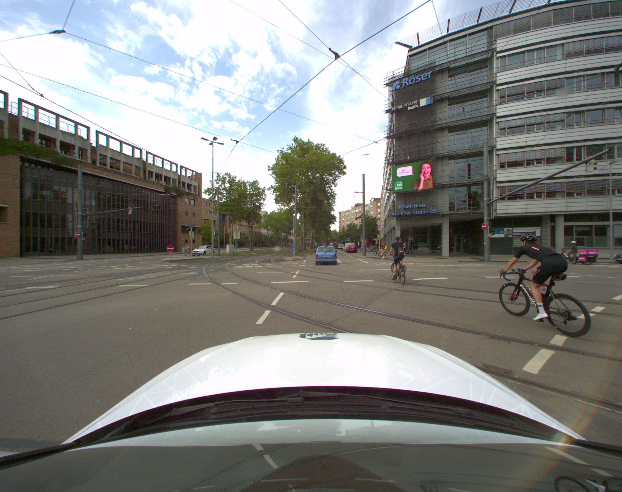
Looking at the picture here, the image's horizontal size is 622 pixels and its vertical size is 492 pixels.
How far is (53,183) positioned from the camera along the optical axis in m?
31.8

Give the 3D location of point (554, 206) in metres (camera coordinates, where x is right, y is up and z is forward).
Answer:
(22.77, 3.55, 22.14)

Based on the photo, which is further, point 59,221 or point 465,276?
point 59,221

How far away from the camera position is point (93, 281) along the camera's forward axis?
34.4 ft

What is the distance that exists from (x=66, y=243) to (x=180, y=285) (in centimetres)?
3772

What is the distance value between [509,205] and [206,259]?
1272 inches

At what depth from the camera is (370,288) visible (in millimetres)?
8152

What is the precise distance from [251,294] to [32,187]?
4286 cm

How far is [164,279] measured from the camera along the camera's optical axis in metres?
11.2

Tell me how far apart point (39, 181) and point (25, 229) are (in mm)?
6411

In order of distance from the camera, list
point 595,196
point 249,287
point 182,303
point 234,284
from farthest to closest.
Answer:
point 595,196
point 234,284
point 249,287
point 182,303

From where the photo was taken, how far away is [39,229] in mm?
30902

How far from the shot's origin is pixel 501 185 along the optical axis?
23.5 metres

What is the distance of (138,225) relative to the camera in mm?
40990

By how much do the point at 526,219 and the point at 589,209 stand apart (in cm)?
438

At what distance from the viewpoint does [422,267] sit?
1536cm

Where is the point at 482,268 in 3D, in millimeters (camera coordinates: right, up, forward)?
(10360, -1463, 14450)

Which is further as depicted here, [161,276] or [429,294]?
[161,276]

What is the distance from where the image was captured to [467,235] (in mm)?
30291

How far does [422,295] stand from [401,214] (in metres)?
22.1

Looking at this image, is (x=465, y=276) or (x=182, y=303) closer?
(x=182, y=303)

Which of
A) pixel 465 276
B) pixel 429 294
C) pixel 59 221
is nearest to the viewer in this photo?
pixel 429 294

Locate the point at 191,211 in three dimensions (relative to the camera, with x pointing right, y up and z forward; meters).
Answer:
(-30.35, 8.06, 57.04)
